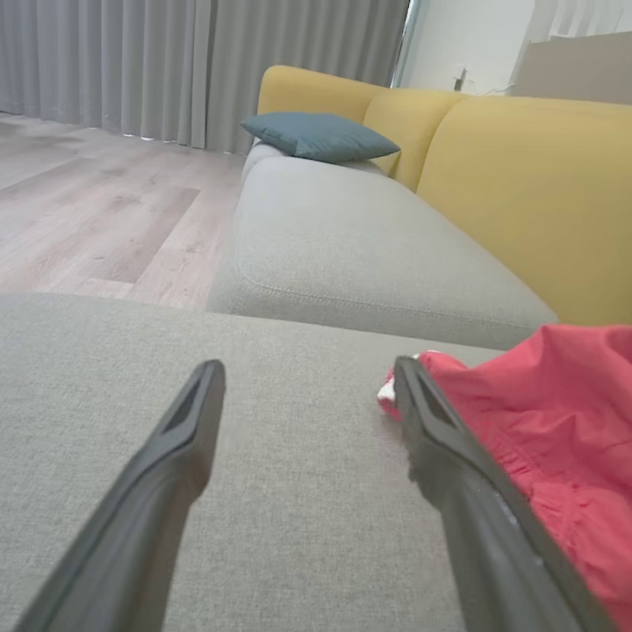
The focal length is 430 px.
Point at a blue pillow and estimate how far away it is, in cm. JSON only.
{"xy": [319, 137], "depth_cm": 155.9}
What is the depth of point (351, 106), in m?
2.563
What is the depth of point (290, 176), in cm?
111.8
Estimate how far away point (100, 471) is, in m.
0.232
